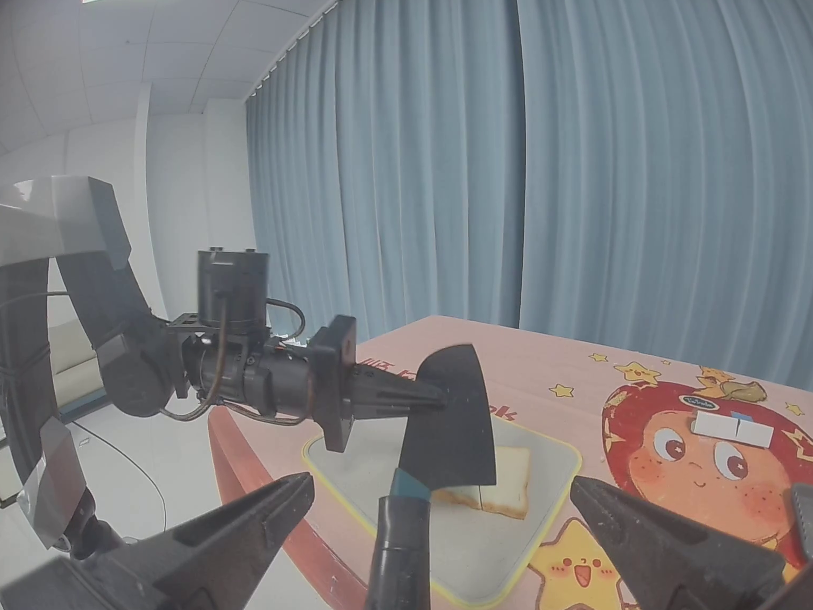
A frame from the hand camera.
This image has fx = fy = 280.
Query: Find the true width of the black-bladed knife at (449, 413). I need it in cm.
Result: Roughly 6.1 centimetres.
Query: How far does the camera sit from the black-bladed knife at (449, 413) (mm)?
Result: It's about 205 millimetres away.
